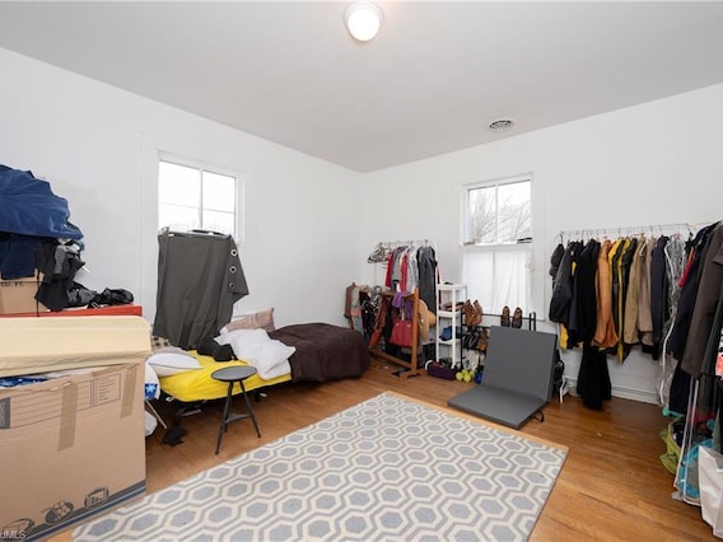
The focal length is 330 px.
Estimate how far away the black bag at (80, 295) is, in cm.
236.7
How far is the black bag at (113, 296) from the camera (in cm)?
253.1
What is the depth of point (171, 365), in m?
2.44
